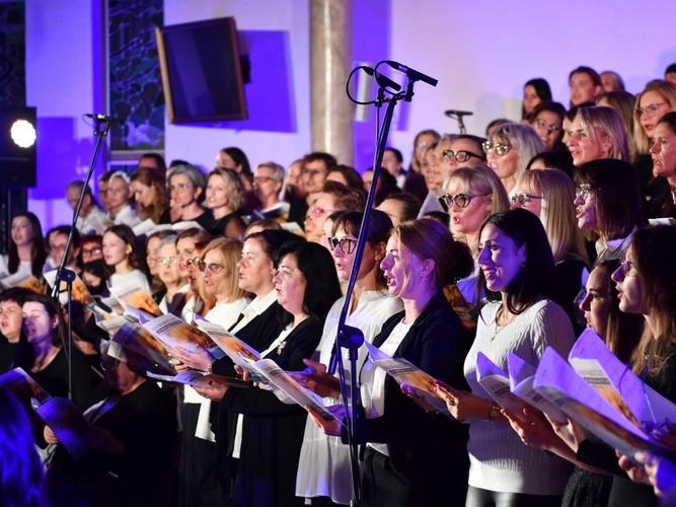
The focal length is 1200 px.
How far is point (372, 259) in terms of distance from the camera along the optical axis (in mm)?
4411

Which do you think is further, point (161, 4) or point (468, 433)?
point (161, 4)

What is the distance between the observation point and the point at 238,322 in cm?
524

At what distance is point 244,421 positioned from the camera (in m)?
4.79

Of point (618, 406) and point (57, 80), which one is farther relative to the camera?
point (57, 80)

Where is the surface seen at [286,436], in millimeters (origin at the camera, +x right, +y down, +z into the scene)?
(-198, 700, 4600)

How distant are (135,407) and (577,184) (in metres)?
2.43

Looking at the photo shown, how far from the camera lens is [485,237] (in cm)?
363

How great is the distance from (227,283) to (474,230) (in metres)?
1.39

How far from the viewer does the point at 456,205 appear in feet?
14.9

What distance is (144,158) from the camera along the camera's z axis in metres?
9.33

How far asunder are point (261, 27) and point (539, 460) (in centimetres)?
828

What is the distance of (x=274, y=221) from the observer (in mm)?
5721

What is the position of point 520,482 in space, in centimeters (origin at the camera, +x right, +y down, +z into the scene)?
(53, 66, 349)

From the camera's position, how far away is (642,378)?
3.04 meters

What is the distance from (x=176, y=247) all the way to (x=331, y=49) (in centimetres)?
452

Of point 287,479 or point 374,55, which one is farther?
point 374,55

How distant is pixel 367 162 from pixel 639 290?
25.6 feet

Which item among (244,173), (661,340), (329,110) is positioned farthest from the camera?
(329,110)

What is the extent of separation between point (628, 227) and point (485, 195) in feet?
2.49

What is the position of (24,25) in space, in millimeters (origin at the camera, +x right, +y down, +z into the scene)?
(-3140, -2281, 12043)

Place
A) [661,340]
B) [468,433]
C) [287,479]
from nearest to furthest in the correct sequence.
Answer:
[661,340] → [468,433] → [287,479]

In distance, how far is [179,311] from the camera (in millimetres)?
6143
